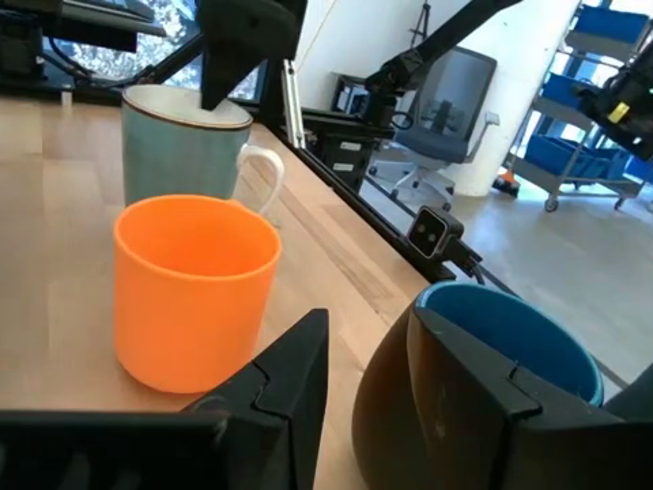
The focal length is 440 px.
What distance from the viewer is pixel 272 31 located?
0.954 feet

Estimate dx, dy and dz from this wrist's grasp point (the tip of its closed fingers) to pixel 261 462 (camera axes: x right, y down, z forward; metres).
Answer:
(-0.017, 0.001, -0.066)

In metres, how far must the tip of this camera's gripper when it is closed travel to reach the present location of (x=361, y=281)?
0.308

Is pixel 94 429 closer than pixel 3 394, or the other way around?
pixel 94 429

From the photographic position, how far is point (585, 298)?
2.448m

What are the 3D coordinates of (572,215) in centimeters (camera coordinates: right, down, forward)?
(211.7, -25.1, 376.4)

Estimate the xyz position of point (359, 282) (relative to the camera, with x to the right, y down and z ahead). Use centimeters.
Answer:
(3.1, 3.5, 41.3)

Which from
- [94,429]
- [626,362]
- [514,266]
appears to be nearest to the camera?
[94,429]

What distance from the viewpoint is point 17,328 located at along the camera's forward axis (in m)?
0.261

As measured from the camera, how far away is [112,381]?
24.7 centimetres

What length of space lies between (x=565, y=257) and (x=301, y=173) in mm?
2800

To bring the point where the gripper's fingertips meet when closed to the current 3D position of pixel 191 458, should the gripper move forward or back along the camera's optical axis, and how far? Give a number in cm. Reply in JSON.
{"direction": "back", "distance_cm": 7.4}

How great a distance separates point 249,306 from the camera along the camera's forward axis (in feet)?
0.761

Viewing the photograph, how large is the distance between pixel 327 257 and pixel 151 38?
87.1cm

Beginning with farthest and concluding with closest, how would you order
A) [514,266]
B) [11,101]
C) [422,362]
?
[514,266], [11,101], [422,362]

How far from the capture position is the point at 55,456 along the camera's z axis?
35 mm

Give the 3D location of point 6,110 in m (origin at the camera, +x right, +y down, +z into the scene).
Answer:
(-0.388, -0.162, 0.532)

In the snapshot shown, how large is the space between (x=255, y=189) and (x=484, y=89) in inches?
121.33

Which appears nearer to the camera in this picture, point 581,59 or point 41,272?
point 41,272

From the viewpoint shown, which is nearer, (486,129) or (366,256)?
(366,256)

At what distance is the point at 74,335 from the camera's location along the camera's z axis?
26.8cm

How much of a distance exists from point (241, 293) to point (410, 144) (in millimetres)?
3124

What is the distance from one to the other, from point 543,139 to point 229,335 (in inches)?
164.86

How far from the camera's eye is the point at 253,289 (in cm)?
22.7

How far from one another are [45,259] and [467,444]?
34.0 cm

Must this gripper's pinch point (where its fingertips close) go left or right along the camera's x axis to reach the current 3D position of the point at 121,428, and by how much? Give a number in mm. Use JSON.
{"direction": "left", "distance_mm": 27}

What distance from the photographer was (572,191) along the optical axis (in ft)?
14.615
